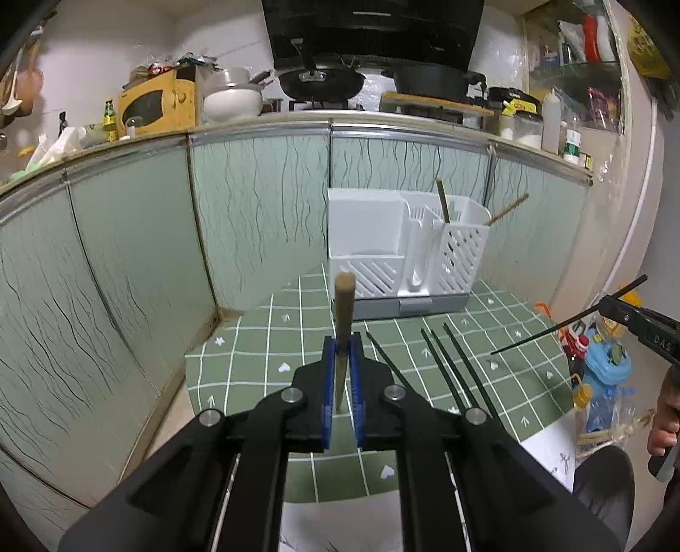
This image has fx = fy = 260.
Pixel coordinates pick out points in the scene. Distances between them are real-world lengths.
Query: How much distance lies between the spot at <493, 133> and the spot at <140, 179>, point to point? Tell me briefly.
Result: That's roughly 118.9 cm.
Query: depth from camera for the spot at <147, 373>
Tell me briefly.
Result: The camera is 55.3 cm from the spot at <147, 373>.
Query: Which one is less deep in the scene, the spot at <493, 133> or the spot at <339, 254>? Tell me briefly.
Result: It looks like the spot at <339, 254> is nearer.
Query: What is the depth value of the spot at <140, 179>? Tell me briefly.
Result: Somewhere near 48.0 cm.
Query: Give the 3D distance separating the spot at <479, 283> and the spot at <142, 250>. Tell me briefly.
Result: Roughly 82.0 cm in a straight line.
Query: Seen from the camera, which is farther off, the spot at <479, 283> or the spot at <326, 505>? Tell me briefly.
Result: The spot at <479, 283> is the farther one.
